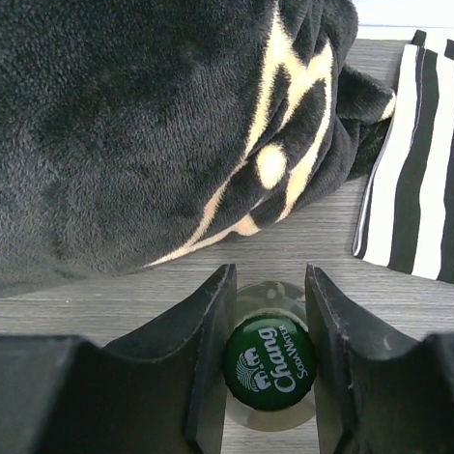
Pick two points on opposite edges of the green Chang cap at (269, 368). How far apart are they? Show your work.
Physical span ≈ 2.7 cm
Edge pixels: (269, 314), (269, 411)
Span in pixels = 411 − 314 = 97 px
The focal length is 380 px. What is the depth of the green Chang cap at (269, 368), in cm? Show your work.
Depth = focal length × physical span / span in pixels = 380 × 2.7 / 97 = 10.6 cm
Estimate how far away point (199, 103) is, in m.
0.13
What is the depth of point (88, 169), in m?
0.12
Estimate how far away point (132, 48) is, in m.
0.11
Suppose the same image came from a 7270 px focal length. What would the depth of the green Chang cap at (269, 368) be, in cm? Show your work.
Depth = focal length × physical span / span in pixels = 7270 × 2.7 / 97 = 202.4 cm
